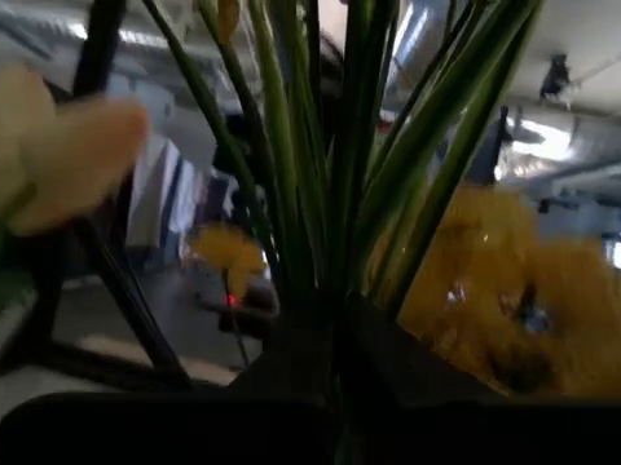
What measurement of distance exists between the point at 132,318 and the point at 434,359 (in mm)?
559

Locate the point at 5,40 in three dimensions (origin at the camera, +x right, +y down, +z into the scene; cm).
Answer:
(-300.1, -189.2, 394.6)

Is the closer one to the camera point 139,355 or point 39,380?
point 39,380

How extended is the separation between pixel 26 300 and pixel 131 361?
0.559 ft

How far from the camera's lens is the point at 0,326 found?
510mm

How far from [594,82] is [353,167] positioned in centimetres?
445.4

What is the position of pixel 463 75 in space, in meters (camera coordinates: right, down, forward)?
(0.036, -0.037, 0.099)

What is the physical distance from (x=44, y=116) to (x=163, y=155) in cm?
467.8

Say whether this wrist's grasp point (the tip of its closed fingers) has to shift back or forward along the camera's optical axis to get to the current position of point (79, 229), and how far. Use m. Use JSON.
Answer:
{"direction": "forward", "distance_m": 0.440}

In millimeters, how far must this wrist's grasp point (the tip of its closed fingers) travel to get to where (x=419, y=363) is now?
44

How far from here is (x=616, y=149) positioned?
413.9 cm

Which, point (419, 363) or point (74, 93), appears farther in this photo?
point (74, 93)

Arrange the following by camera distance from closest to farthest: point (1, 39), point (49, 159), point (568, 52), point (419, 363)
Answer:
point (419, 363), point (49, 159), point (568, 52), point (1, 39)

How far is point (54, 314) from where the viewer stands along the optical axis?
56.6 cm

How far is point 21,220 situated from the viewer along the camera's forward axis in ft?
0.49

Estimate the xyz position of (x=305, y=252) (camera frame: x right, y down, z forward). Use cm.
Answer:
(-0.1, 0.5, 10.6)

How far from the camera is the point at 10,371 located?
517mm

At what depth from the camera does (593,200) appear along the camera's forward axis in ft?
15.88

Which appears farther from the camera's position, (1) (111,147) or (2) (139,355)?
(2) (139,355)

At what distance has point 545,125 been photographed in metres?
4.15

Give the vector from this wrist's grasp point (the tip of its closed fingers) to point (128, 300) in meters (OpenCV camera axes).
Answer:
(-0.253, 0.073, 0.444)

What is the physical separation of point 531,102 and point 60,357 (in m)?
4.60

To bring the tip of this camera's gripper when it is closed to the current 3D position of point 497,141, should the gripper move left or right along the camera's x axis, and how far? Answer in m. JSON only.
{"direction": "right", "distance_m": 0.426}

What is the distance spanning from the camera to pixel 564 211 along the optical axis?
4907 mm

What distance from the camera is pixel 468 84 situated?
0.10m

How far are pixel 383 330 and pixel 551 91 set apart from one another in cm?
450.3

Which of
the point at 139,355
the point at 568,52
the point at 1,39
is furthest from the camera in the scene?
the point at 1,39
